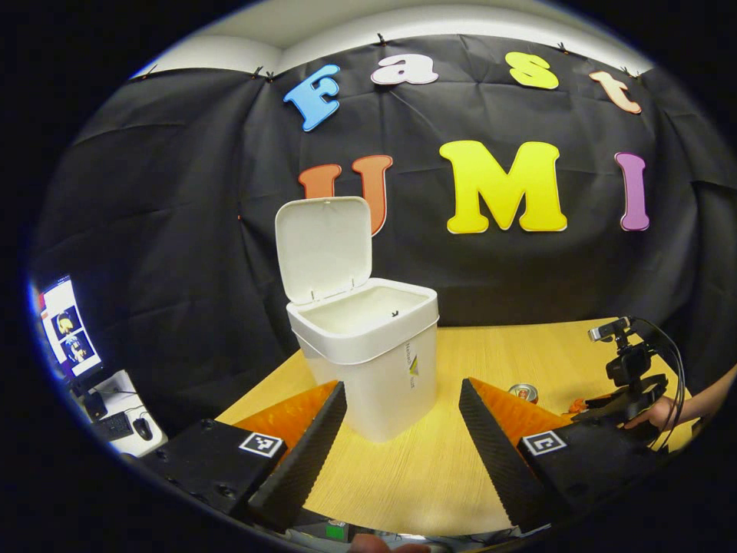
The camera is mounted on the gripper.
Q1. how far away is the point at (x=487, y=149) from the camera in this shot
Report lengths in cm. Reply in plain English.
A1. By my estimate, the point at (x=487, y=149) is 51.0 cm from the camera.

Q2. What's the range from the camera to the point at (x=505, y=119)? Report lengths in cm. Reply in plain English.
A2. Along the camera's viewing axis, the point at (x=505, y=119) is 46.5 cm out.

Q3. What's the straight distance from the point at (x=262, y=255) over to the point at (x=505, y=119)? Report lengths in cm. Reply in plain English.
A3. The segment joining the point at (x=262, y=255) and the point at (x=505, y=119) has a length of 92.1 cm.

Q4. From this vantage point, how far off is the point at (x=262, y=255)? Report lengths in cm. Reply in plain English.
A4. The camera is separated from the point at (x=262, y=255) by 83.0 cm.

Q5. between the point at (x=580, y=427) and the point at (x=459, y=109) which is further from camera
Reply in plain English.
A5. From the camera's viewpoint, the farther of the point at (x=580, y=427) and the point at (x=459, y=109) is the point at (x=459, y=109).

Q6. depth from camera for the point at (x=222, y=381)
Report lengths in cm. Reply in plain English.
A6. The point at (x=222, y=381) appears at a camera distance of 75.6 cm.

